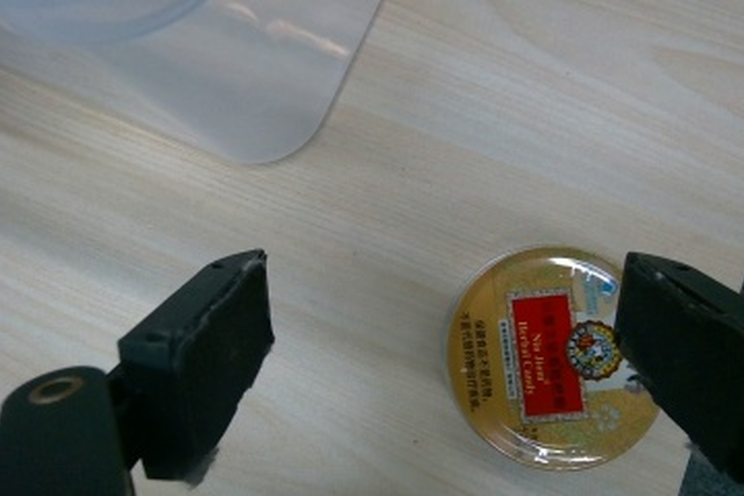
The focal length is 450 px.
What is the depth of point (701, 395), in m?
0.071
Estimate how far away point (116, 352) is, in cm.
17.2
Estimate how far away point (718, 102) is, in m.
0.176
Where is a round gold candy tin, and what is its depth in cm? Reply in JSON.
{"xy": [552, 397], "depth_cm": 14.2}
